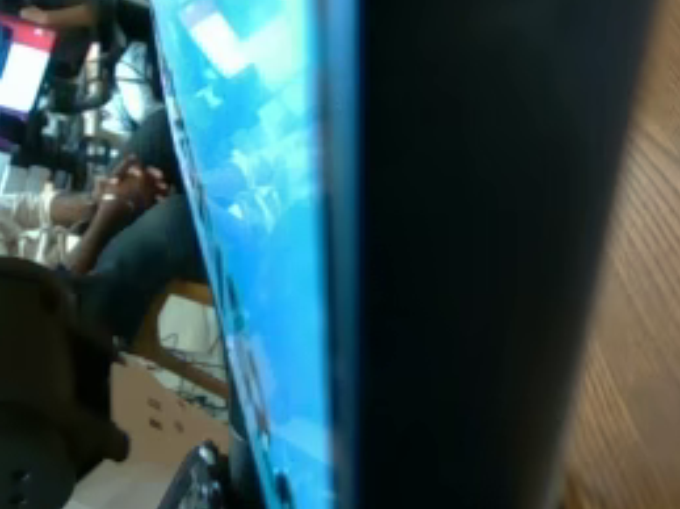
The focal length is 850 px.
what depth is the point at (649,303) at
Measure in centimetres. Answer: 53.6 cm
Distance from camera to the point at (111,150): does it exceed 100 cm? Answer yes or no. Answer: Yes
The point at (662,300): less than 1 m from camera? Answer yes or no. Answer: Yes
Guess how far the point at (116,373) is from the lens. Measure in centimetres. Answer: 37.3 cm
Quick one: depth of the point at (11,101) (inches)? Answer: 88.5 in
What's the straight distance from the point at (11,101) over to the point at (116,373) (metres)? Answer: 2.093 m
